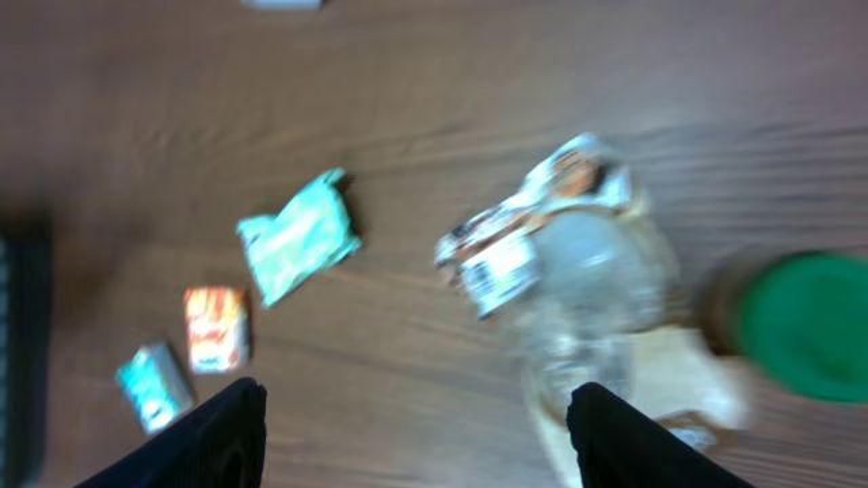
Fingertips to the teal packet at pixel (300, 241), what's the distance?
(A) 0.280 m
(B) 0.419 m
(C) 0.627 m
A
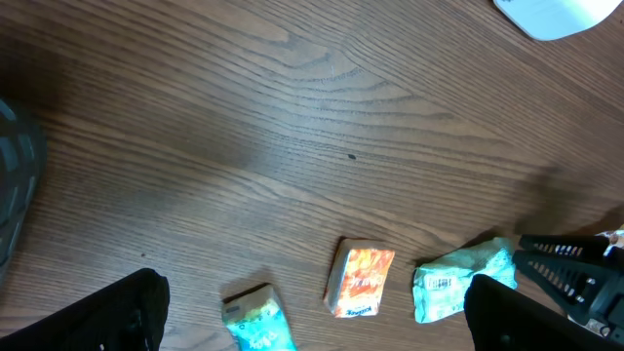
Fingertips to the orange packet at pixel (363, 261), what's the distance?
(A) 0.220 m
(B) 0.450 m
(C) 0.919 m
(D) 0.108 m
A
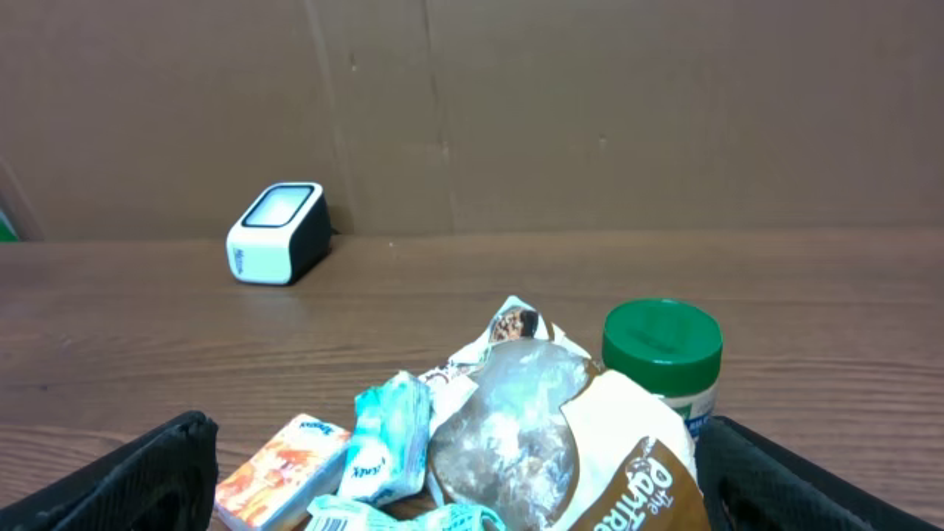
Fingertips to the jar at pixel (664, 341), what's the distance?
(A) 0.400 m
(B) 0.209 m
B
